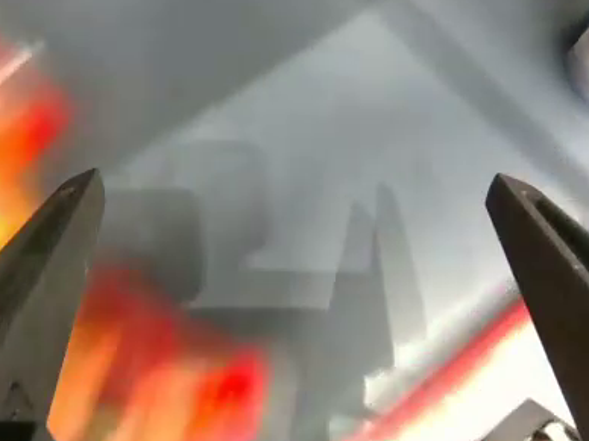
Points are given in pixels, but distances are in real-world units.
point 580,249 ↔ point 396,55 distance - 6.3 in.
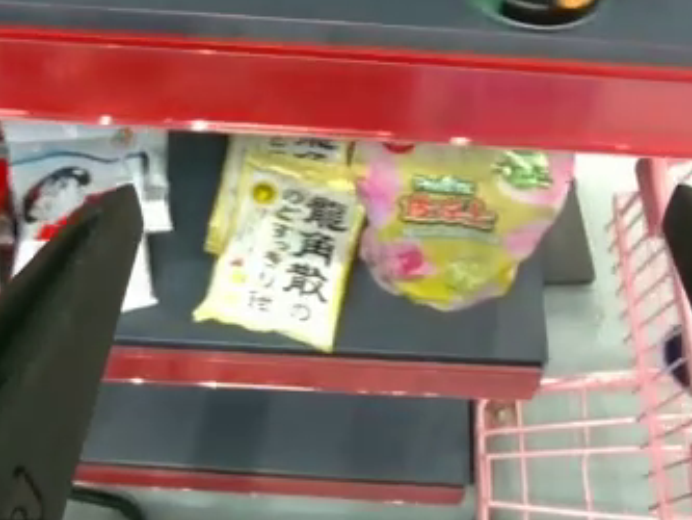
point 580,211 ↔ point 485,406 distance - 19.1 in.
